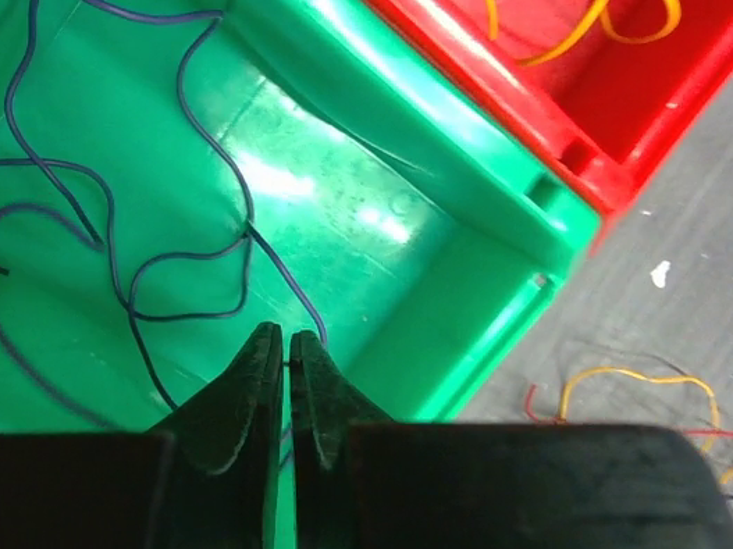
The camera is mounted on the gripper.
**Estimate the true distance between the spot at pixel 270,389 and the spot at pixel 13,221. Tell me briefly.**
The distance is about 12.0 cm.

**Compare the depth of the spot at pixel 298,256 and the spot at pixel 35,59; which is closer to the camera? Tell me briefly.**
Should be the spot at pixel 35,59.

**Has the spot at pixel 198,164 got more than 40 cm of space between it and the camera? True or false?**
False.

